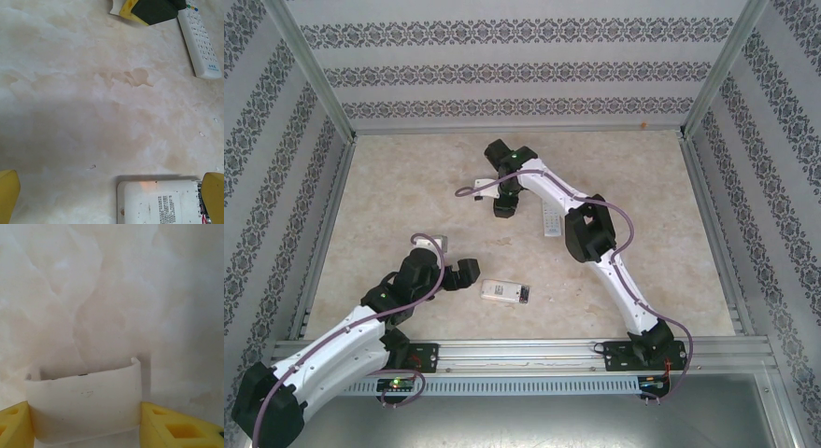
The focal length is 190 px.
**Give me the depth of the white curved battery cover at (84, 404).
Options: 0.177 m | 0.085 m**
0.085 m

